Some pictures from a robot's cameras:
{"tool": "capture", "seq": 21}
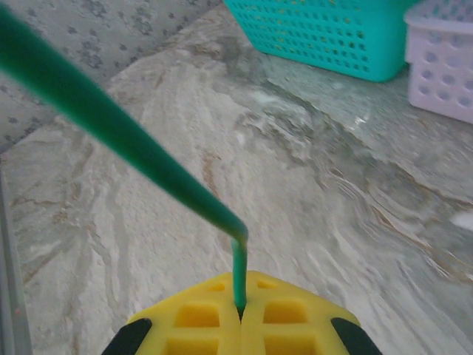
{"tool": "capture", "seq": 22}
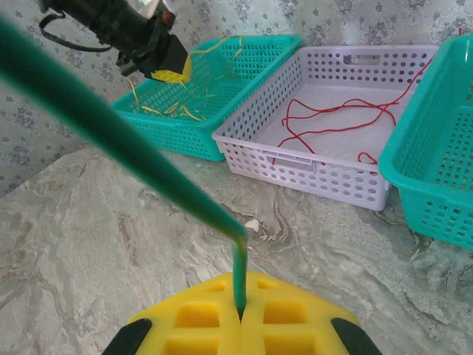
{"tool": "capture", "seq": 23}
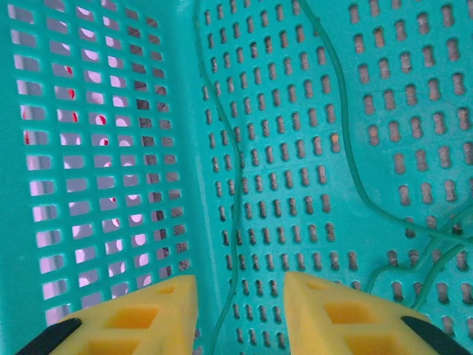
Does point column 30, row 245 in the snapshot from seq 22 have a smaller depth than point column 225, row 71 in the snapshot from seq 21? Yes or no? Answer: No.
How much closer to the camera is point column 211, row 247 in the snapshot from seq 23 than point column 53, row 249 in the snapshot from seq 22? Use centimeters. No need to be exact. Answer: 26 centimeters.
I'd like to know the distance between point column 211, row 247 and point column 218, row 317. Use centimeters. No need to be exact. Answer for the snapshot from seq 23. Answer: Around 4 centimeters.
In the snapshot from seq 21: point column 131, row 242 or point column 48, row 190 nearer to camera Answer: Point column 131, row 242.
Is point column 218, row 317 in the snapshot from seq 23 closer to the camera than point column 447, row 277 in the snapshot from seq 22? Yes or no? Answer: Yes.
